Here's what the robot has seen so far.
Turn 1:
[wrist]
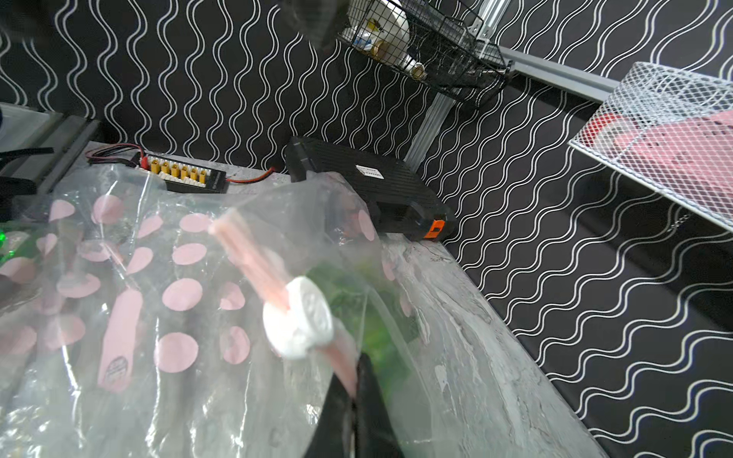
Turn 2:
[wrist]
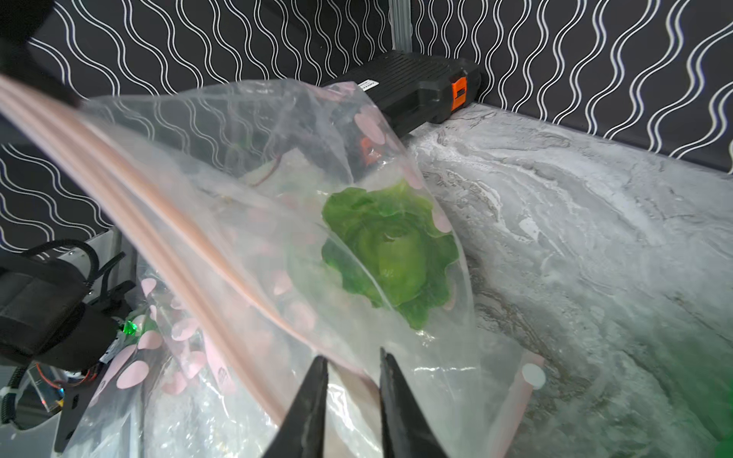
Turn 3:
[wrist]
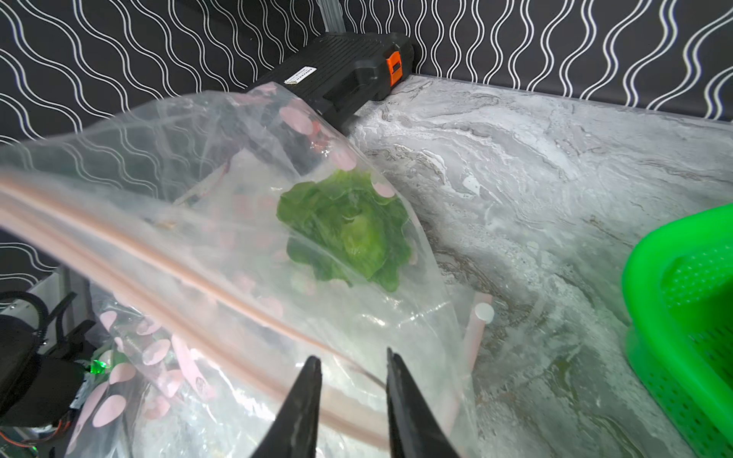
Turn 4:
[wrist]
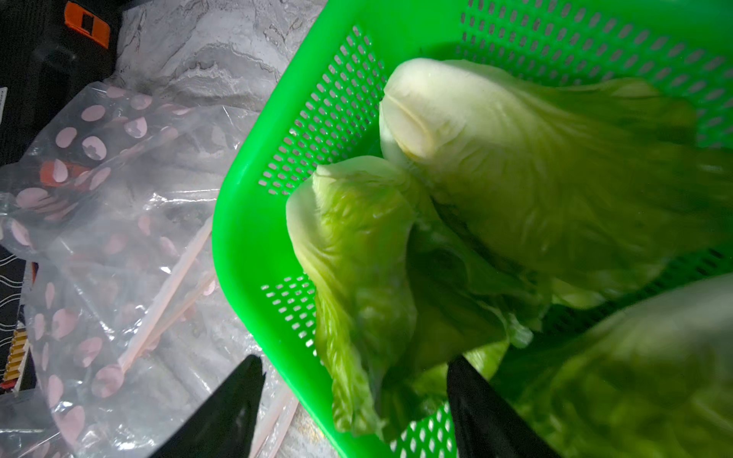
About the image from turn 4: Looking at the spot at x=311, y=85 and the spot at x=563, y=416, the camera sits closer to the spot at x=563, y=416.
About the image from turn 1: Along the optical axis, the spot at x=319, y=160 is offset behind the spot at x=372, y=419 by 478 millimetres.
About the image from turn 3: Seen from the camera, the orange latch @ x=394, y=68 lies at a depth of 521 millimetres.
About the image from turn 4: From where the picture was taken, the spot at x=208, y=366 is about 302 millimetres away.
